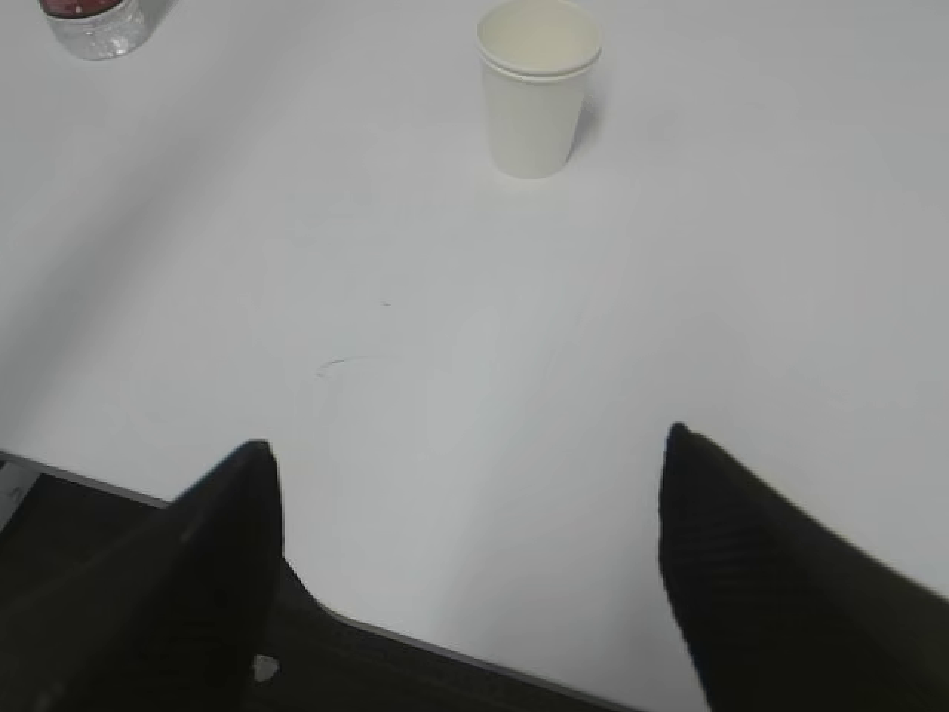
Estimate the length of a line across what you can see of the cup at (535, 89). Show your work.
Actual size ≈ 6.2 cm
Endpoints: (484, 89), (586, 89)
Size in pixels = 586 - 484 = 102 px
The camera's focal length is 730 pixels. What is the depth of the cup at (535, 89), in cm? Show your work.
Distance from the camera = focal length * actual size / size in pixels = 730 * 6.2 / 102 = 44.4 cm
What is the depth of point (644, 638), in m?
0.319
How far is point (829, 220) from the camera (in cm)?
45.9
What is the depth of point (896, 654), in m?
0.066
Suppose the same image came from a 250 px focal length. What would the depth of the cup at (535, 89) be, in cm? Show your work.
Distance from the camera = focal length * actual size / size in pixels = 250 * 6.2 / 102 = 15.2 cm
